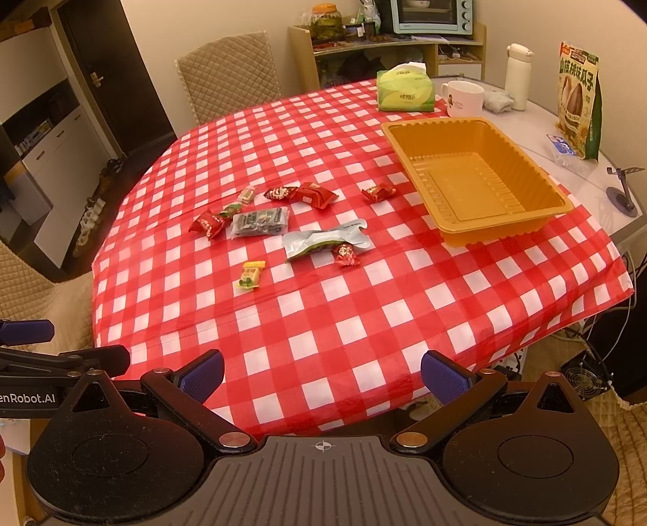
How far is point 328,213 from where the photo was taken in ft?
1.449

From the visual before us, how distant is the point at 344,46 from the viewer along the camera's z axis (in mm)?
975

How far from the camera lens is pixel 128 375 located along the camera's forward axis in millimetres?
329

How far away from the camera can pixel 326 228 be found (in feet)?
1.395

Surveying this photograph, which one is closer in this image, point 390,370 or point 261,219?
point 390,370

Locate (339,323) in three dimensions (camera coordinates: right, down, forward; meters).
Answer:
(0.019, 0.049, 0.335)

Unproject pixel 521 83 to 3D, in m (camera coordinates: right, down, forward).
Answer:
(0.518, -0.511, 0.533)

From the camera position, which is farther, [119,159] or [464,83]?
[119,159]

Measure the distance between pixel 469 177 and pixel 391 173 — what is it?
0.136 m

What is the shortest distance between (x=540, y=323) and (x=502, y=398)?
1.071 ft

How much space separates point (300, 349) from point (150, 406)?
0.250 metres

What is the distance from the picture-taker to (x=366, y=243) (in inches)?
14.84

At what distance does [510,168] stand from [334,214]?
0.998ft

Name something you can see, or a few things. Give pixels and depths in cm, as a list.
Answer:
- silver pouch (325, 239): 38.1 cm
- orange tray (476, 178): 44.2 cm
- yellow candy (251, 274): 38.1 cm
- small red candy (347, 256): 36.6 cm
- dark packet (260, 222): 42.4 cm
- tabletop (324, 324): 33.7 cm

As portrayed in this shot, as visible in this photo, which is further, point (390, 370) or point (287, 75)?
point (287, 75)

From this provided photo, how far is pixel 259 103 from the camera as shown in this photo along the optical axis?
1.231 meters

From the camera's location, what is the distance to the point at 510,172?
0.405 m

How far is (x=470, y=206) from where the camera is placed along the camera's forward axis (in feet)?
1.330
